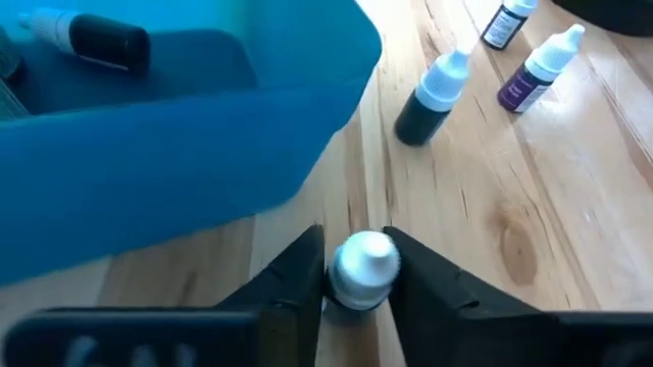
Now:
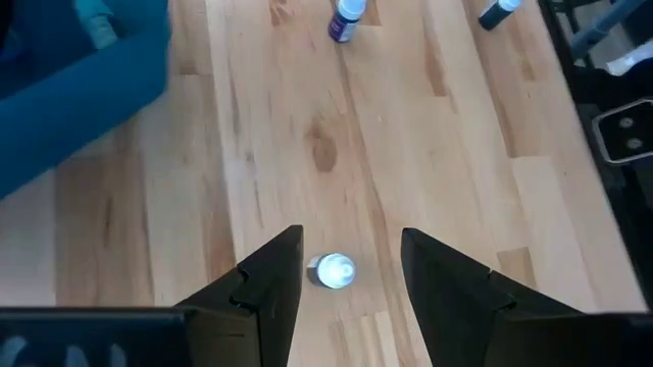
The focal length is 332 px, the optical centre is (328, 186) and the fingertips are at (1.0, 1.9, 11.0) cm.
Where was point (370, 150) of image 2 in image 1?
[584, 259]
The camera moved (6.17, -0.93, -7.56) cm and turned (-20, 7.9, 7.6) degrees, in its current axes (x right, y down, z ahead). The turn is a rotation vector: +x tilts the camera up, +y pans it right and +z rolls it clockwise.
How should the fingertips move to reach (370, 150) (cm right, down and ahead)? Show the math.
Same point in image 1: (584, 259)
Lens distortion: small
With the camera's turn undone = (584, 259) rotated by (20, -7.9, -7.6) degrees = (517, 112)
Disparity in x = 517 - 370 = 147 px
Pixels from centre = 517 - 328 = 189 px
Depth = (focal length × move right - pixels from centre × move ahead) / disparity = (332 × 6.17 - 189 × (-7.56)) / 147 = (2048.44 - (-1428.84)) / 147 = 3477.28 / 147 = 23.7 cm
Right of the camera = (x - centre x) × depth / focal length = (370 - 328) × 23.7 / 332 = 3.0 cm
Down from the camera = (y - centre y) × depth / focal length = (150 - 186) × 23.7 / 332 = -2.6 cm
From the fingertips = (right, down, depth) - fingertips = (3.0, -2.6, 23.7) - (1.0, 1.9, 11.0) = (2.0, -4.5, 12.7) cm
Between the fingers? no
